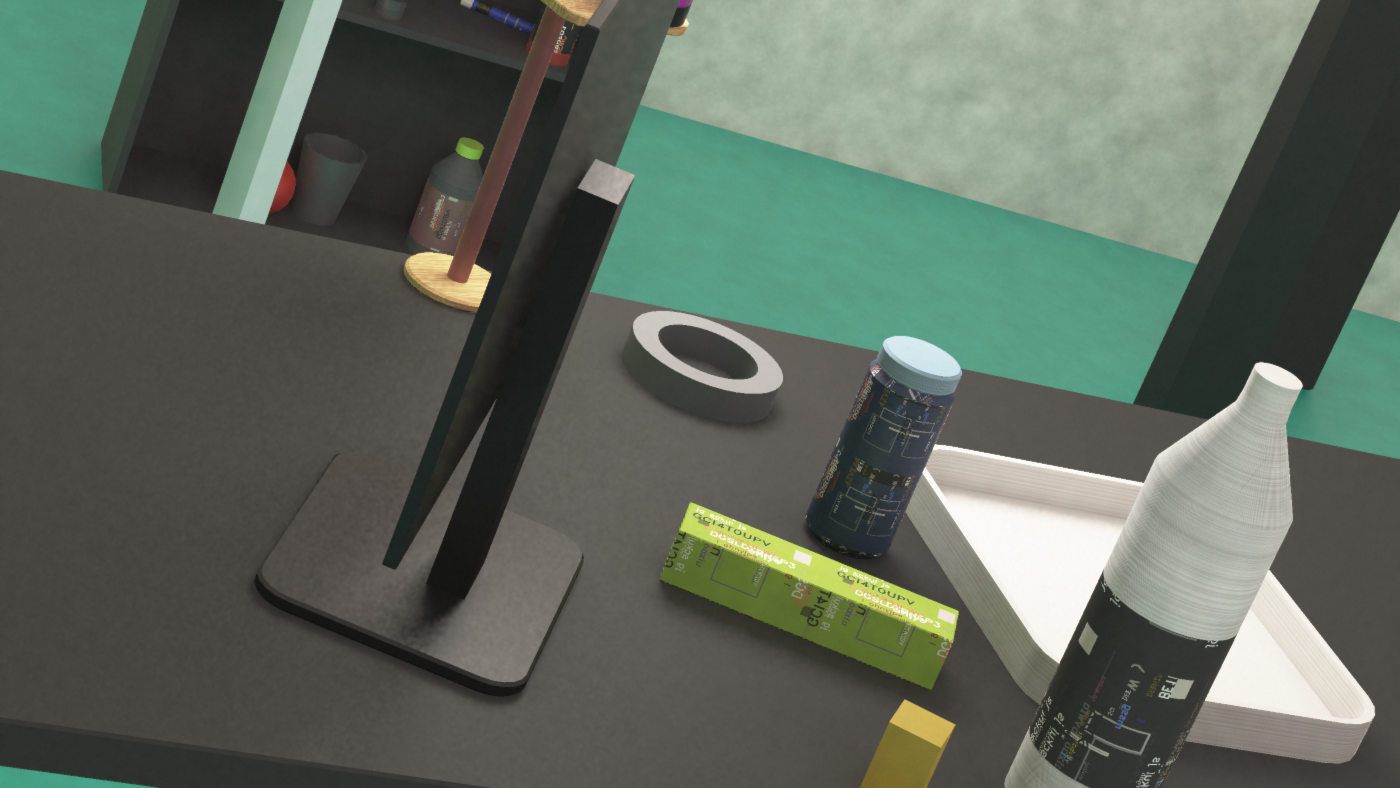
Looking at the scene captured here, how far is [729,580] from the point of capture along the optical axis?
2325 millimetres

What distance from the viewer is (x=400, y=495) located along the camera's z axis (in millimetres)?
2285

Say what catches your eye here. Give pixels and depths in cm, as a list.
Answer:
- jar [883,447]: 242.4 cm
- bottle [1168,600]: 215.4 cm

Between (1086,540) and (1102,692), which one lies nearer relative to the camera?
(1102,692)

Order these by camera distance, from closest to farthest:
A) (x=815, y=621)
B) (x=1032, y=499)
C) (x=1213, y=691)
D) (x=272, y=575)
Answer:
(x=272, y=575) < (x=815, y=621) < (x=1213, y=691) < (x=1032, y=499)

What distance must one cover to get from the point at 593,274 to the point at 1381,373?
10.692 feet

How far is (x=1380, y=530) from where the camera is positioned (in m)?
2.85

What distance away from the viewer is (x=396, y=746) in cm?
203.9

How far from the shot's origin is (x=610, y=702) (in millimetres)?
2170

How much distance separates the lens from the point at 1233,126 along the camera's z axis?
525.9cm

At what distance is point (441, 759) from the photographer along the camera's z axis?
2.04 meters

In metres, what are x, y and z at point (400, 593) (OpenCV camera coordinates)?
(-0.177, 0.118, 2.174)

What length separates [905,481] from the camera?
2439 millimetres

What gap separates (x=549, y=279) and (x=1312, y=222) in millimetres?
2260

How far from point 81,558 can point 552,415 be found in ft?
1.56

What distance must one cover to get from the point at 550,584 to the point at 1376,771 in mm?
600

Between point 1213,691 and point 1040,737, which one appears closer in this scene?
point 1040,737

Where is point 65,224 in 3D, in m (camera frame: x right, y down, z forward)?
(-0.427, -0.114, 2.481)
